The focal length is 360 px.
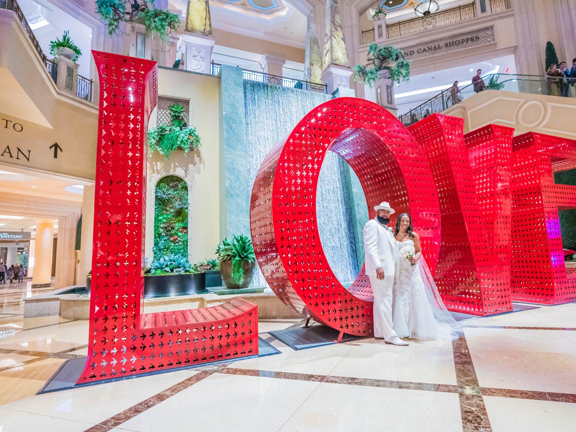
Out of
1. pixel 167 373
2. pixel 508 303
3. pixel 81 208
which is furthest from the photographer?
pixel 81 208

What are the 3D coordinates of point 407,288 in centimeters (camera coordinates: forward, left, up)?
(394, -134, -81)

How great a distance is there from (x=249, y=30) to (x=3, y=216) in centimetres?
1481

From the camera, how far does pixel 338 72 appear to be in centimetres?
1223

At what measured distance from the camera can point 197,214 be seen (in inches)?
342

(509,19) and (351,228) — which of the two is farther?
(509,19)

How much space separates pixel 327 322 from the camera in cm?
385

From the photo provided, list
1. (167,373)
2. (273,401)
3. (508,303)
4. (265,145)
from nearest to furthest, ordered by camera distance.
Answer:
(273,401)
(167,373)
(508,303)
(265,145)

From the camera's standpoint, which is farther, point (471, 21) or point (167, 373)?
point (471, 21)

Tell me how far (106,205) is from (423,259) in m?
3.38

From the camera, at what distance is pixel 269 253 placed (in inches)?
156

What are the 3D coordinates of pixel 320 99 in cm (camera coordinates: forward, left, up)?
(1027, -95, 338)

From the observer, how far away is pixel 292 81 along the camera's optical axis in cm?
1297

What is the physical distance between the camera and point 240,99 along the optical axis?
29.5ft

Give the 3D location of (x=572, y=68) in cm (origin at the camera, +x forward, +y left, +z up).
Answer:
(1037, -886, 459)

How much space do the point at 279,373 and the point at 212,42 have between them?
10.1 m

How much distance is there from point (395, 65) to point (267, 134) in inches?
248

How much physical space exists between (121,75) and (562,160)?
7.26 metres

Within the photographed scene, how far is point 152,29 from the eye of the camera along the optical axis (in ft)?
32.0

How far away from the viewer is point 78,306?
21.9 ft

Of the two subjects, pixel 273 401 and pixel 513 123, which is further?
pixel 513 123

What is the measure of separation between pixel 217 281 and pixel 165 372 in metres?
4.32

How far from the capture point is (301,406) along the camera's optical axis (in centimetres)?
230
